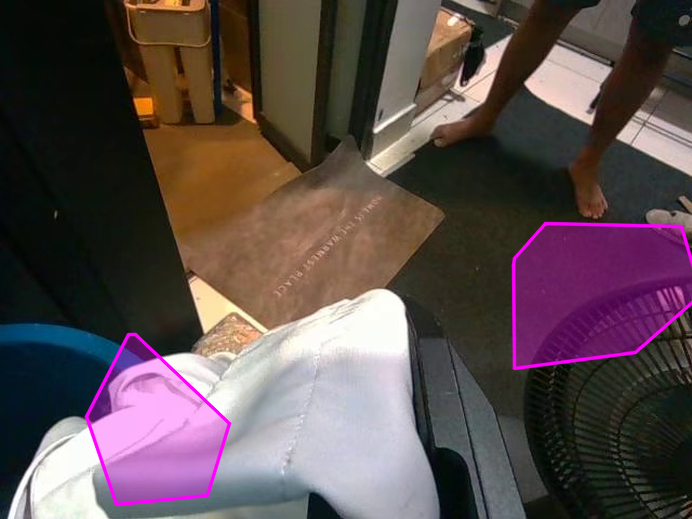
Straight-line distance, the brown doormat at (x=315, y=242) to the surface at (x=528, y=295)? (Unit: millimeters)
501

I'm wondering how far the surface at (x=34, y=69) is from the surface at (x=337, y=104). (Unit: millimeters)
819

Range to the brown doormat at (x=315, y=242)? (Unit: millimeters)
1023

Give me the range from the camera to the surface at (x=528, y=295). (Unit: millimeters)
996

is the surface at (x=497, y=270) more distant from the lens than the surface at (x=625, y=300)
yes

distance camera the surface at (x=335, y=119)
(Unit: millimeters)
1079

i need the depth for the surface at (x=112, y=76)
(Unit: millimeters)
329

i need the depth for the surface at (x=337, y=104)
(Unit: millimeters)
1046

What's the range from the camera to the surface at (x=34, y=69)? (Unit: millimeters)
284

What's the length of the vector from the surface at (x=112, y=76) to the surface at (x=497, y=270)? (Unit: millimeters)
896

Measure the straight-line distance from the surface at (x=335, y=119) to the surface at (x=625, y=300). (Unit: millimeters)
846

